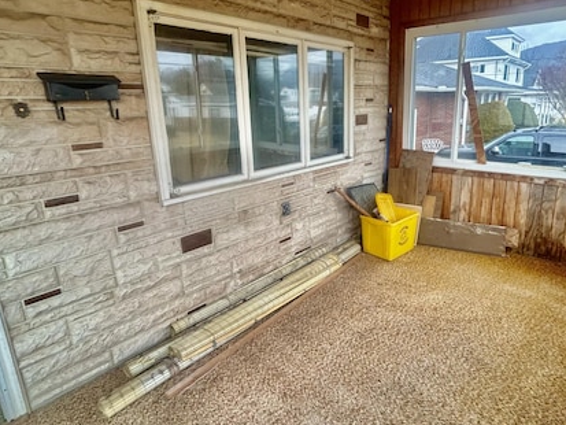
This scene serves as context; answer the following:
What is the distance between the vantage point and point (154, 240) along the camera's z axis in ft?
7.07

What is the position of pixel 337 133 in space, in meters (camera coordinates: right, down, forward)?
(0.56, -0.79, 3.32)

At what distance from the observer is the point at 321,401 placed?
1803 mm

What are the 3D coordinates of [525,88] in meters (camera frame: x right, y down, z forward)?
(2.26, -1.15, 2.86)

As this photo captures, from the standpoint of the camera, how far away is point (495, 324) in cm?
222

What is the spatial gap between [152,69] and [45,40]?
0.46 m

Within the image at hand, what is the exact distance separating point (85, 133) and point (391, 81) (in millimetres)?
3056

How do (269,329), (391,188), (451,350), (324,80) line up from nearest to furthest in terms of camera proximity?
(451,350), (269,329), (324,80), (391,188)

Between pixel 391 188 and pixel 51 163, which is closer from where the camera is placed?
pixel 51 163

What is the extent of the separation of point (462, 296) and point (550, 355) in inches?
27.9

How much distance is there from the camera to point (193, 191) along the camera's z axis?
2.27 metres

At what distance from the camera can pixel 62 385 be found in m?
2.01

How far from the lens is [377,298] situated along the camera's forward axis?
2650mm

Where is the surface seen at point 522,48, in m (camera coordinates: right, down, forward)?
(2.21, -1.51, 2.81)

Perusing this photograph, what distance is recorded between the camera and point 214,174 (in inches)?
95.8

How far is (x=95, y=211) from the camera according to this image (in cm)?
191

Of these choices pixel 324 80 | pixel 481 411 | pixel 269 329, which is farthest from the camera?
pixel 324 80

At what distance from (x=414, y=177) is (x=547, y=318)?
1.86 metres

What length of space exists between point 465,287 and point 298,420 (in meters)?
1.76

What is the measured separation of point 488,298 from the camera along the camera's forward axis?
251 centimetres

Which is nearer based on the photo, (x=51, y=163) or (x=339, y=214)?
(x=51, y=163)

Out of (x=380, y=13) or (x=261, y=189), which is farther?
(x=380, y=13)

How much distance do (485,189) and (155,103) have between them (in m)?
3.07
